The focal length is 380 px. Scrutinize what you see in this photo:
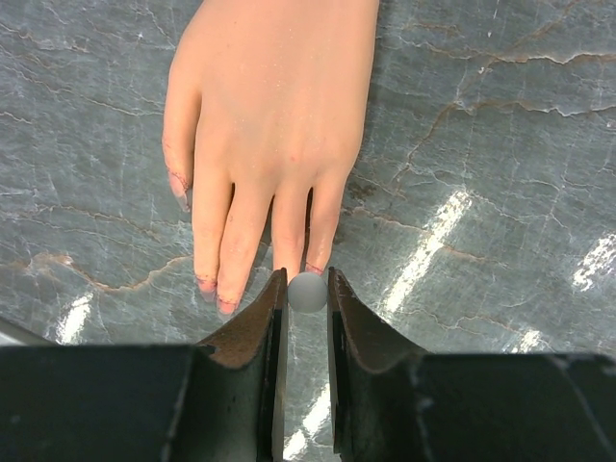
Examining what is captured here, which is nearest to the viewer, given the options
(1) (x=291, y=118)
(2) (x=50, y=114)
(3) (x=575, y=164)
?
(1) (x=291, y=118)

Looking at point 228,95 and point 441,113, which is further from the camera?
point 441,113

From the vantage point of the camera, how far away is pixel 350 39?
139 millimetres

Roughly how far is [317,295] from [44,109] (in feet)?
0.599

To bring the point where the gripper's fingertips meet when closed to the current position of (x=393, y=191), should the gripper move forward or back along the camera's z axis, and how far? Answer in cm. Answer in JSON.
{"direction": "forward", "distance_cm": 3.7}

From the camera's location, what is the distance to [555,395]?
3.2 cm

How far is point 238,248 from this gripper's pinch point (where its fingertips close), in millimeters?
45

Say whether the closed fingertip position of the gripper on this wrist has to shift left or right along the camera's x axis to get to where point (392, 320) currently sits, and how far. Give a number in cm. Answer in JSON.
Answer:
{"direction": "right", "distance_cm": 4.5}

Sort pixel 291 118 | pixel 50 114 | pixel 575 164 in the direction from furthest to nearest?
pixel 50 114 → pixel 575 164 → pixel 291 118

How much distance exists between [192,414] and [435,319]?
0.627 feet

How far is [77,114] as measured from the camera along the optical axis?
19.3 cm

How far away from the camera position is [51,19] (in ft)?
0.591

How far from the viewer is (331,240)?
0.184 meters

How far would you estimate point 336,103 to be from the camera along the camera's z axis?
0.481 feet

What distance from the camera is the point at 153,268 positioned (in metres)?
0.216

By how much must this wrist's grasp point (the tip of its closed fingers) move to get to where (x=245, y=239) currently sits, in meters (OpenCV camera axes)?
(-0.030, -0.015, 0.026)

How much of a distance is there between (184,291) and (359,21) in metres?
0.166

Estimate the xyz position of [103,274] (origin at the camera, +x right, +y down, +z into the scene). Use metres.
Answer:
(-0.125, 0.025, 0.222)

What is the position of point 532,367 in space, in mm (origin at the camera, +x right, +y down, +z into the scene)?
(20, 12, 34)

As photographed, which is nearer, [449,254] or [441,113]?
[441,113]

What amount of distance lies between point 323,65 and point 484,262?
0.409 feet

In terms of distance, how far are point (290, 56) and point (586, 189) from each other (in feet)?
0.485

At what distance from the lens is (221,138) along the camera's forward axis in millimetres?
154

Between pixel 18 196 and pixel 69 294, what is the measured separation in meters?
0.063

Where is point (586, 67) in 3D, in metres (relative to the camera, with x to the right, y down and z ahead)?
(0.117, -0.070, 0.159)

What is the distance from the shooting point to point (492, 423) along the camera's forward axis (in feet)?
0.100
